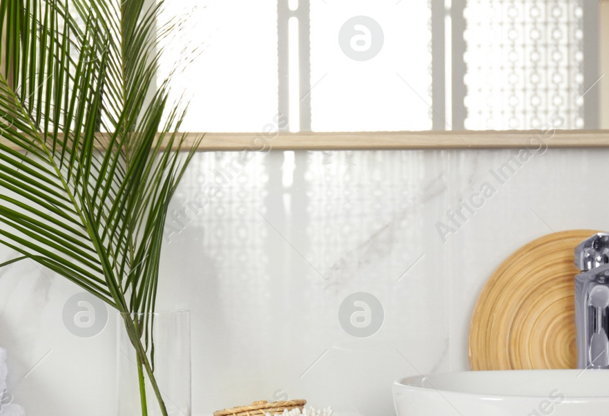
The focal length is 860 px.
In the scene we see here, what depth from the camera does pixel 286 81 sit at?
1.18 m

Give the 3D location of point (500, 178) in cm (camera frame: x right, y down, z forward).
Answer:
(27, -4, 121)

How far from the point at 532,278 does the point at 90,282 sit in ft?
1.94

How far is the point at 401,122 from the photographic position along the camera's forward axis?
1.20 metres

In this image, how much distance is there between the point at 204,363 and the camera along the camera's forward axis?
3.79 feet

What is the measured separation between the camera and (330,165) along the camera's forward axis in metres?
1.19

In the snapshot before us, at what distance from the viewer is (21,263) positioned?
3.73ft

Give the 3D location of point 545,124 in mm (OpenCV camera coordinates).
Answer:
(332, -116, 1224)

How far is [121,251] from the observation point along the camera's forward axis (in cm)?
107

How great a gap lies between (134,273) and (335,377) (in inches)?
12.6

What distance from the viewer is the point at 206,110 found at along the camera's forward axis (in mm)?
1163

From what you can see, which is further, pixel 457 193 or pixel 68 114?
pixel 457 193

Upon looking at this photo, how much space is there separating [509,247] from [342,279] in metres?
0.24

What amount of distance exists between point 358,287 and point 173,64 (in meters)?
0.40

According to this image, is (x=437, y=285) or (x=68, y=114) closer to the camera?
(x=68, y=114)

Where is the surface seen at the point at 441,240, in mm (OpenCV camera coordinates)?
(187, 44, 1202)

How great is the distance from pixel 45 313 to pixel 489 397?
0.59 metres

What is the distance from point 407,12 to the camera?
3.94 ft

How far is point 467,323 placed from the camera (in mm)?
1201

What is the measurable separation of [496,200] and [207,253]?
0.41 meters
